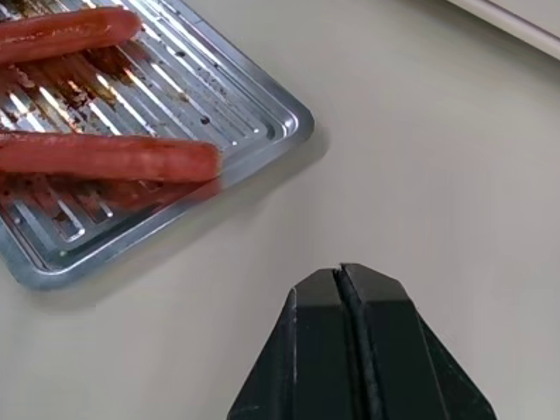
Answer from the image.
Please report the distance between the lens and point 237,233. 24.5 cm
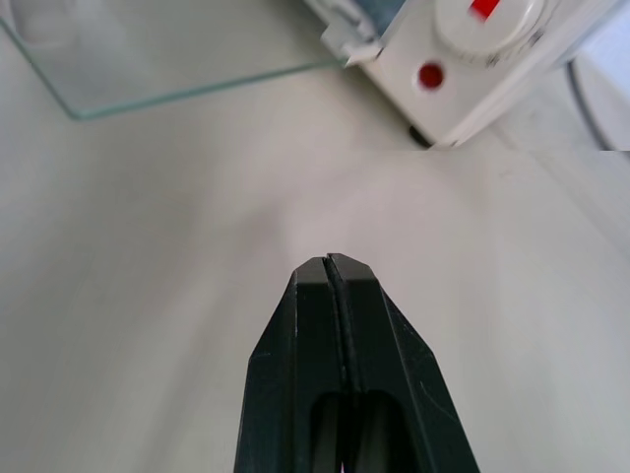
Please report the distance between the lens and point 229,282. 14.0 cm
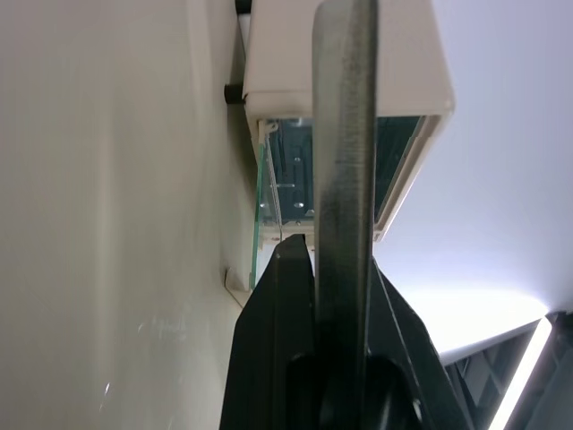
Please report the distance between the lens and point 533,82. 77.3 cm
